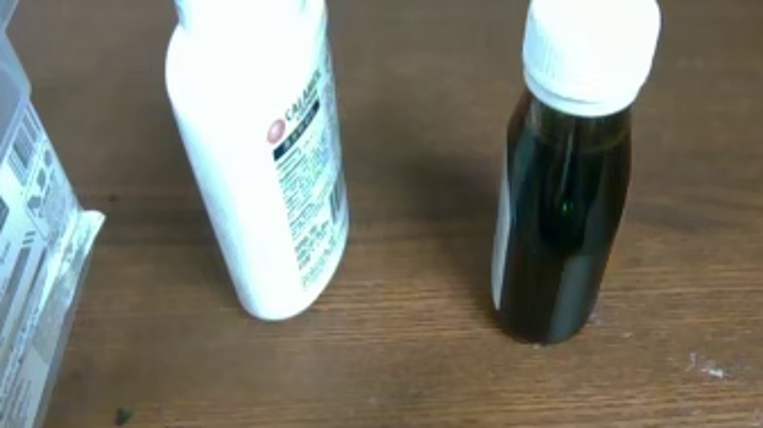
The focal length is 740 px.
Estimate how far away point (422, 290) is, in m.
0.250
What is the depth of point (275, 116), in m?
0.176
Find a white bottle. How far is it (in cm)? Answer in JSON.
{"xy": [247, 66], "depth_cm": 16.7}
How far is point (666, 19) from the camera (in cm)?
35.5
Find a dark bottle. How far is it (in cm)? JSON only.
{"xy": [594, 21], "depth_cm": 16.3}
